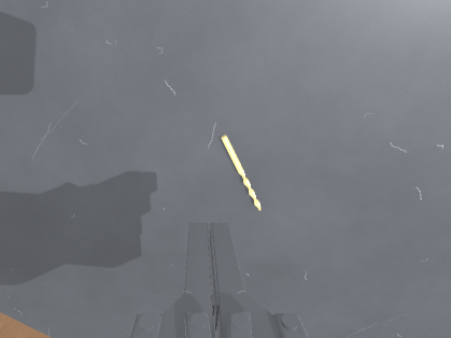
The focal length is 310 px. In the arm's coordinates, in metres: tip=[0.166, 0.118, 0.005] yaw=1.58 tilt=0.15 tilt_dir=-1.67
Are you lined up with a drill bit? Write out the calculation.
Drill bit: at (239, 169)
Going straight down, the gripper lands at: (217, 155)
Error right in the image ~ 0.014 m
Error up in the image ~ -0.006 m
Image right, in the arm's axes = (cos(yaw), sin(yaw)) = (cos(1.58), sin(1.58)) = (-0.009, 1.000)
Image up, in the arm's axes = (-sin(yaw), cos(yaw)) = (-1.000, -0.009)
Move = error right * image right + error up * image up = 0.014 * (-0.009, 1.000) + (-0.006) * (-1.000, -0.009) = (0.006, 0.014) m
Target = tip + move = (0.166, 0.118) + (0.006, 0.014) = (0.172, 0.132) m
Distance to move = sqrt(0.006**2 + 0.014**2) = 0.015 m
Lined up (within 0.02 m)? 0.015 < 0.02, so yes
